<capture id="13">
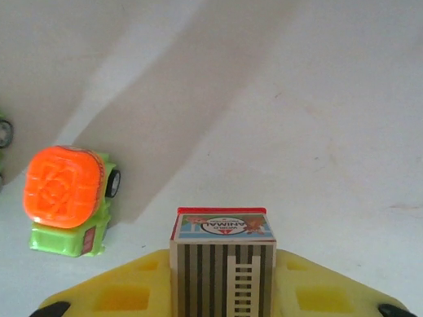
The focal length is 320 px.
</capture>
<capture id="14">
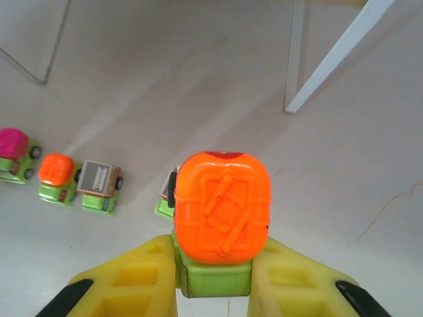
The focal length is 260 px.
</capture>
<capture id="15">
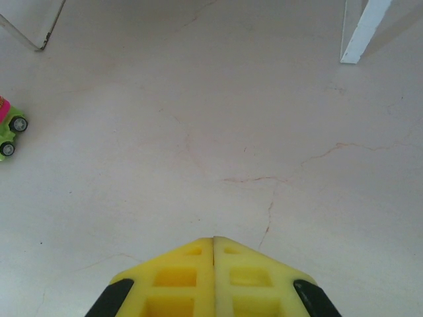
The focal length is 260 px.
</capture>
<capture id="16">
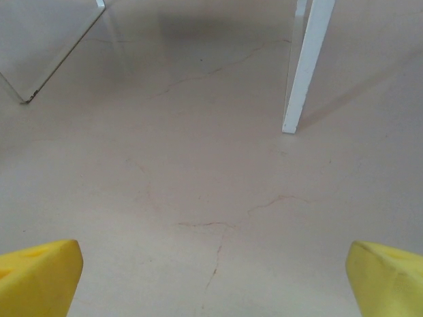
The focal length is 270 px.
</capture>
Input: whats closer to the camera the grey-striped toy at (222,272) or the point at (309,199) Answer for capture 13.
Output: The grey-striped toy at (222,272), by the look of it.
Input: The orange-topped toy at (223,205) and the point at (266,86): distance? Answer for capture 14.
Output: The distance is about 10.0in.
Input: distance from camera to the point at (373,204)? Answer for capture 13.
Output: Roughly 6.1in from the viewpoint.
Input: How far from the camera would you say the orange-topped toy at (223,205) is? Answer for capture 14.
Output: I'd say 2.5in.
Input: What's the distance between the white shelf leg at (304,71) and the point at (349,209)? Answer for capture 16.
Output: The distance is about 4.3in.
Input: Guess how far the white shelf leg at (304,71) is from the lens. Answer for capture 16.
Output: 7.3in.
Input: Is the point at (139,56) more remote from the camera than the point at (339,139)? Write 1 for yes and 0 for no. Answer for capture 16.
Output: 1
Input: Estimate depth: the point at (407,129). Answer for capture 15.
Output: That's 6.8in.
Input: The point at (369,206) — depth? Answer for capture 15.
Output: The camera is 6.4in from the point at (369,206).
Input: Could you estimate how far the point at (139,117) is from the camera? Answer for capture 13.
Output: 5.9in.
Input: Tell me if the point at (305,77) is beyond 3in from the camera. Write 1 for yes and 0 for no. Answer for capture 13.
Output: 1
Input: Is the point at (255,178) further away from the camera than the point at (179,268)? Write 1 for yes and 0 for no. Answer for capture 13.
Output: 1
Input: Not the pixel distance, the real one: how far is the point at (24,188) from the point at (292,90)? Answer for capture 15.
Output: Around 9.0in.
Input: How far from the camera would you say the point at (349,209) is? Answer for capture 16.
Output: About 8.0in from the camera.
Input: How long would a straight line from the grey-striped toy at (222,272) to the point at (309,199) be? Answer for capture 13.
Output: Somewhere around 3.5in.
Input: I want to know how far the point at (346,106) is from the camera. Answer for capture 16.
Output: 10.3in.
